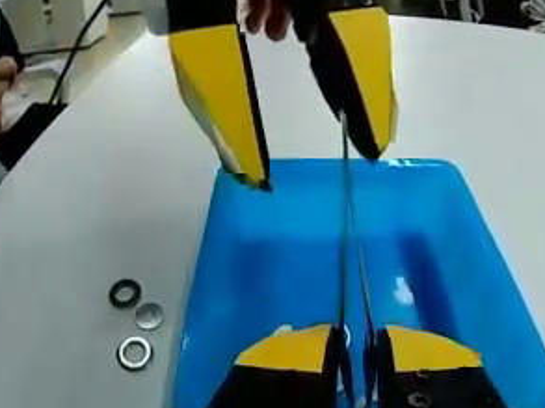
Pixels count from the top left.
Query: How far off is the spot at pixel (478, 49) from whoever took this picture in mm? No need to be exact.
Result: Estimated at 490 millimetres.
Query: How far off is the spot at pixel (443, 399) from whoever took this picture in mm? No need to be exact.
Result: Estimated at 70 millimetres.
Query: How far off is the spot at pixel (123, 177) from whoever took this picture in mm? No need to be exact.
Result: Estimated at 283 millimetres.
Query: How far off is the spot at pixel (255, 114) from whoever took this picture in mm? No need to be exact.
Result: Estimated at 106 millimetres.
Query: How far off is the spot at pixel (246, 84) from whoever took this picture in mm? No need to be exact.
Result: Estimated at 105 millimetres.
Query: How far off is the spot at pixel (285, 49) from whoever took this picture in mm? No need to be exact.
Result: Estimated at 481 millimetres.
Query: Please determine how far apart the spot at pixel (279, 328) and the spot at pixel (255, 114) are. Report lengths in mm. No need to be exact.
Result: Just about 112 millimetres.
